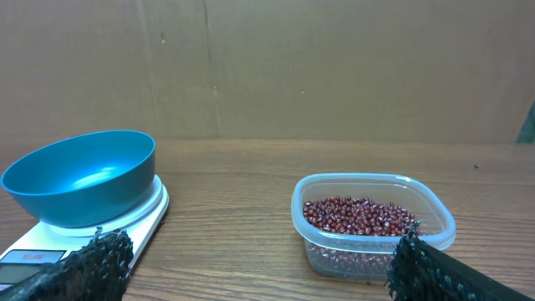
do i go right to grab the white scale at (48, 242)?
no
Sideways adjustment for the blue bowl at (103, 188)? A rough figure will do.
177 millimetres to the left
Question for the scene: gripper goes 300 millimetres ahead in its facing direction — is the blue bowl still beyond it?
no
Along the gripper's pointing direction, how far is the fingertip plane from the white scale? A rough figure will do.
roughly 172 millimetres
